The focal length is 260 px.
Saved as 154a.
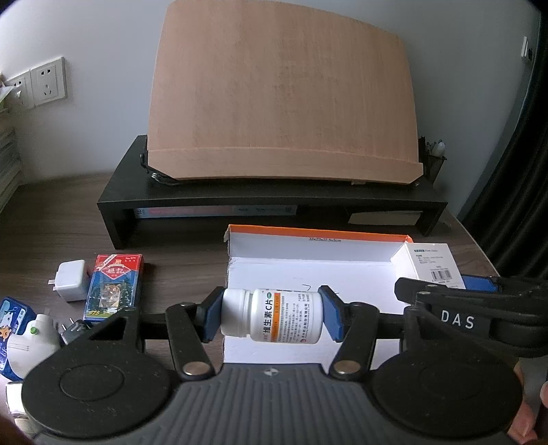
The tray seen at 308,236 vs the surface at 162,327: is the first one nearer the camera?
no

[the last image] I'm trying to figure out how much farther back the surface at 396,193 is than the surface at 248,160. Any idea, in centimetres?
approx. 4.2 centimetres

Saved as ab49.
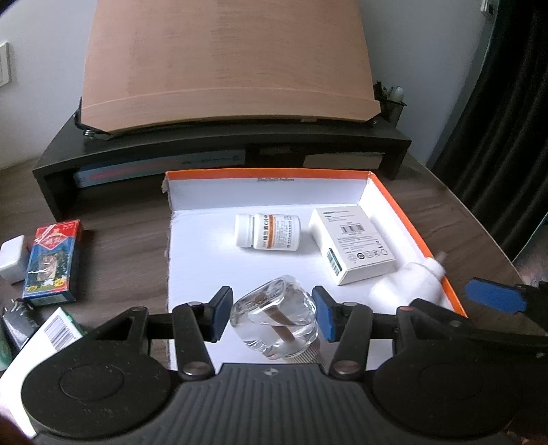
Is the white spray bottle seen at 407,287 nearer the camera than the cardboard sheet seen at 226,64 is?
yes

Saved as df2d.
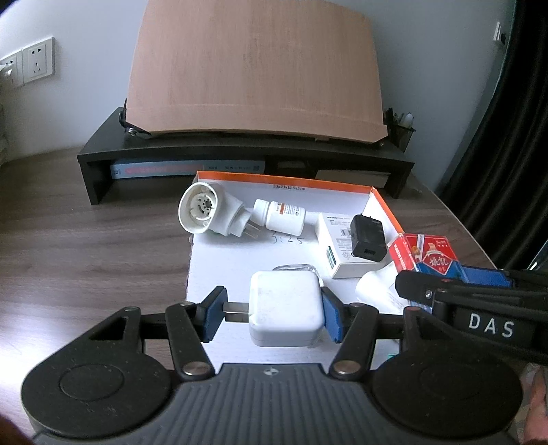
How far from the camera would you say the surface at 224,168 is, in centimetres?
approx. 35.5 centimetres

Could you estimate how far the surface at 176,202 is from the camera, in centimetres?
approx. 30.3 centimetres

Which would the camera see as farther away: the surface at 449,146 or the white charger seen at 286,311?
the surface at 449,146

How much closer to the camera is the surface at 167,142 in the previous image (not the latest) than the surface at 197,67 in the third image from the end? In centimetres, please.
3.7 centimetres

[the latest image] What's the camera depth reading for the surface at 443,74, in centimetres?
approx. 45.6 centimetres

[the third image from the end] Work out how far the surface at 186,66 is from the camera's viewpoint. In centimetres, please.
approx. 25.1 centimetres

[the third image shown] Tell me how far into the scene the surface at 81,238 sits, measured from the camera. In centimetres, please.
approx. 23.2 centimetres

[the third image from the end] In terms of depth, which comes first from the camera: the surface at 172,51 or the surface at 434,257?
the surface at 434,257

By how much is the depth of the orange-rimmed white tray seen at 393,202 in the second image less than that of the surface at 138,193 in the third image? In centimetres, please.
6.3 centimetres

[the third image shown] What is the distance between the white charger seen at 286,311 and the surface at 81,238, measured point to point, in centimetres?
approx. 25.2 centimetres

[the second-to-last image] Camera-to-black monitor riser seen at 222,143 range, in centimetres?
approx. 23.9 centimetres

